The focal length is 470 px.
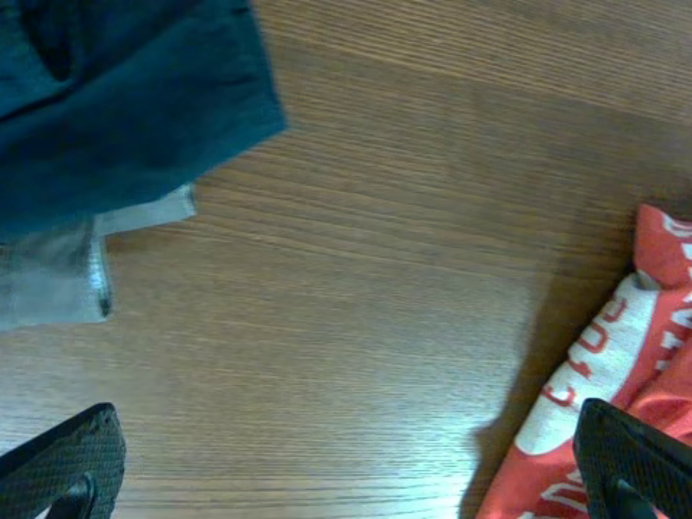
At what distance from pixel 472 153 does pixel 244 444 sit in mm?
209

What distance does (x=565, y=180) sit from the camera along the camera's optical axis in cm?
26.5

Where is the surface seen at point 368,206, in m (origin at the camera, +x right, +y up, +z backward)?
(0.012, 0.028, -0.252)

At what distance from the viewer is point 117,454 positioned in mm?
95

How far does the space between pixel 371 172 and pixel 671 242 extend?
0.168 metres

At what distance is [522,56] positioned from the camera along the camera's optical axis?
246 millimetres

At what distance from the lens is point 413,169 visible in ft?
0.823

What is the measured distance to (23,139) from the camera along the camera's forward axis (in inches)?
6.59

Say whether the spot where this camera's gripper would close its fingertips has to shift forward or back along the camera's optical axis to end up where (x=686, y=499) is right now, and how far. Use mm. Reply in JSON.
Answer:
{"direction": "back", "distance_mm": 31}

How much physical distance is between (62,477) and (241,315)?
17.8cm

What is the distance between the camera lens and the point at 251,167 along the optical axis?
23.9 centimetres

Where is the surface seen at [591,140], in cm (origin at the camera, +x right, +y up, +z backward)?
(14.0, 6.8, -26.2)

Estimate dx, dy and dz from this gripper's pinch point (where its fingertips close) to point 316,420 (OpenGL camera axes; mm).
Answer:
(-18, -60, -180)

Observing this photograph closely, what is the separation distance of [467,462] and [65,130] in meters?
0.282

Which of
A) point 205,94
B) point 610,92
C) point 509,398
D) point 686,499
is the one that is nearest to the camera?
point 686,499

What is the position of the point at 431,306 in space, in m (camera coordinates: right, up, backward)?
(0.050, -0.027, -0.270)

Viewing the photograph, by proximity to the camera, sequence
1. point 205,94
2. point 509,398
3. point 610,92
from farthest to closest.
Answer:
point 509,398 → point 610,92 → point 205,94

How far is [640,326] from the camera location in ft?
0.823

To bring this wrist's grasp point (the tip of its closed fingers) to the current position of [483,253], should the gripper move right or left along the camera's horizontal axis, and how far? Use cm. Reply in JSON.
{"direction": "right", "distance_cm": 7.9}

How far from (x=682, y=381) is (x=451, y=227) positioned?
149 millimetres

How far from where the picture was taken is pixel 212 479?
0.897ft

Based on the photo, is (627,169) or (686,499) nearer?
(686,499)

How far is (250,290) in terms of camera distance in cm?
25.2

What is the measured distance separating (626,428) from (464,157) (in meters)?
0.195

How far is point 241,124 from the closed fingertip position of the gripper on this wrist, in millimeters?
112

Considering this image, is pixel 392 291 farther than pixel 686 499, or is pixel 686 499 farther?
pixel 392 291
